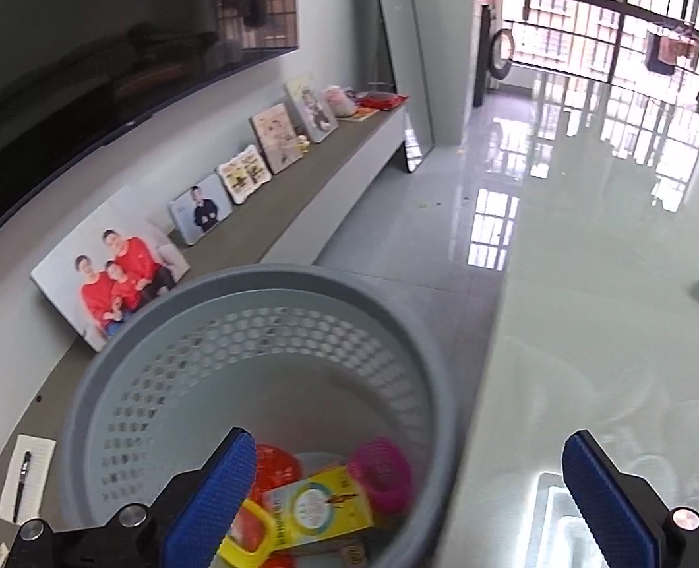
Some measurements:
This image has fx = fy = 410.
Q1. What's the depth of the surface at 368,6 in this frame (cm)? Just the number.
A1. 164.4

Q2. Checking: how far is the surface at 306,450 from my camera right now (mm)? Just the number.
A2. 430

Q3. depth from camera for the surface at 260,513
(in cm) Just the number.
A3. 33.1

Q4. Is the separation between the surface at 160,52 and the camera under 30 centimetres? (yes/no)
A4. No

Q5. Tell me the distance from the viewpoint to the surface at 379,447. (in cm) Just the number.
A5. 32.9

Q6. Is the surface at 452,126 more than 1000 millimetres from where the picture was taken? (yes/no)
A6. Yes

